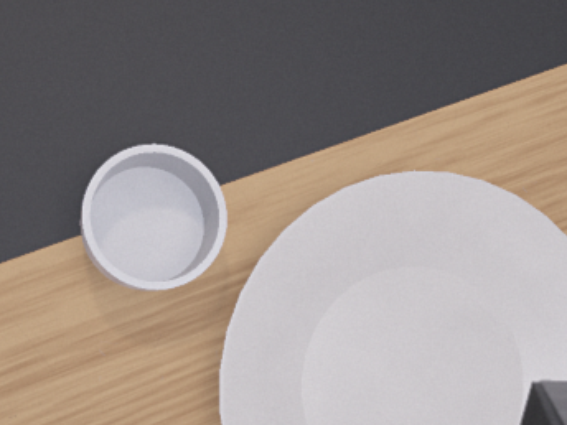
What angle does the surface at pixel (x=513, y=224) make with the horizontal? 25 degrees
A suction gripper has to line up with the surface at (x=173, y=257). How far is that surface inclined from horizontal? 0 degrees
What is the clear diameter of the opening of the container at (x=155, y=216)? 5.7 cm
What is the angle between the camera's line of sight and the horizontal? 71 degrees
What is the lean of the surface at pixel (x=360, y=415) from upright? 90 degrees
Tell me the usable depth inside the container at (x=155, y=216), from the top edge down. 3.1 cm
